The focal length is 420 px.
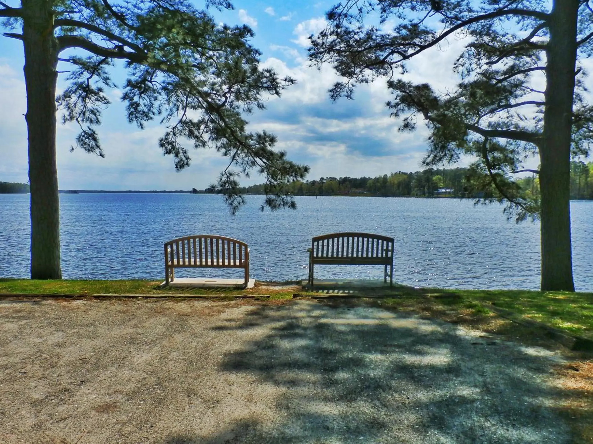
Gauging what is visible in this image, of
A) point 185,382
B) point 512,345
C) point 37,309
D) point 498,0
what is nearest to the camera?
point 185,382

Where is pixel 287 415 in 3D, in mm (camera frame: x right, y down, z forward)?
(-71, 1524, 3281)

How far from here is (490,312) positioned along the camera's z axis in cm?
651

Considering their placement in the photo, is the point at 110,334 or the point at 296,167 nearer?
the point at 110,334

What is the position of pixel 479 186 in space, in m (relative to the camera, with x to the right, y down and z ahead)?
(5.45, -1.05, 12.84)

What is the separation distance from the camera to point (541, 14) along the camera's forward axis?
9.84 metres

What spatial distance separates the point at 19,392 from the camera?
3638 millimetres

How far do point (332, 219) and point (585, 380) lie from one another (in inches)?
2084

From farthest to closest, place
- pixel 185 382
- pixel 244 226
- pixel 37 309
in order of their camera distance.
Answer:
1. pixel 244 226
2. pixel 37 309
3. pixel 185 382

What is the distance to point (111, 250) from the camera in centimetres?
2618

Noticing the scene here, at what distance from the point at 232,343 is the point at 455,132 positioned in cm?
840

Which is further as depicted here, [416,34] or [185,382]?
[416,34]

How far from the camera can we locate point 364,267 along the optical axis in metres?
21.5

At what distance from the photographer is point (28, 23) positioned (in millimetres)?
9554

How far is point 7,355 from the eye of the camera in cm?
449

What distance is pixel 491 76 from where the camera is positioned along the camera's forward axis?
35.3ft

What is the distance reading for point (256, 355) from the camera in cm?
457

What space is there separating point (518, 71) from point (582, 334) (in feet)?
25.1

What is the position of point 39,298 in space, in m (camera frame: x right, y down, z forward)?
(-4.42, 1.31, 7.14)

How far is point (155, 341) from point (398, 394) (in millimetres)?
2953

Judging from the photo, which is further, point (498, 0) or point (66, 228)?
point (66, 228)

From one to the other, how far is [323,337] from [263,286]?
13.5 ft

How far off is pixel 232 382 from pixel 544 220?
9.00m
